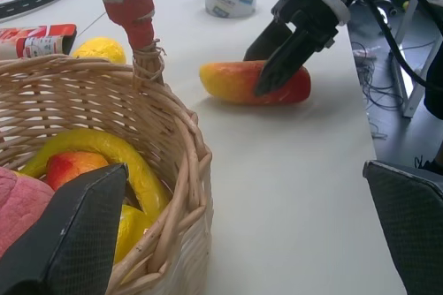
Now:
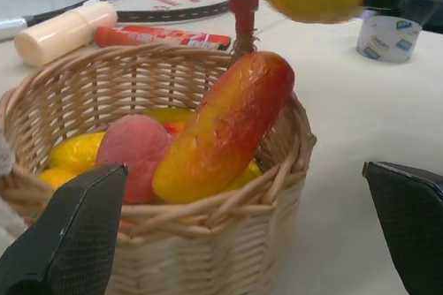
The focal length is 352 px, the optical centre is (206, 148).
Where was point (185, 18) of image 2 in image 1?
[14, 12]
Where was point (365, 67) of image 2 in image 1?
[218, 27]
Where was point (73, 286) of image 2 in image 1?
on the gripper
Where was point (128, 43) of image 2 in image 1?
out of view
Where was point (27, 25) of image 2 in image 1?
out of view
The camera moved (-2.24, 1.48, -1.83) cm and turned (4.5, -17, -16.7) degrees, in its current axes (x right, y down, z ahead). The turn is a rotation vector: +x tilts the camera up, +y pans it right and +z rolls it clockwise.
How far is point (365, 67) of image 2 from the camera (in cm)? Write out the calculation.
In image 1: (218, 27)
Lens distortion: small
Without the rotation = (218, 27) rotated by (-4.5, 17, 16.7) degrees = (357, 74)
Parallax in x = 357 - 365 = -8 px, too small to triangulate
Depth ≈ 52.0 cm
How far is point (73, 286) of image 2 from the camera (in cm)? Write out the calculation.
In image 1: it moves with the camera, so can't triangulate
Depth ≈ 6.4 cm
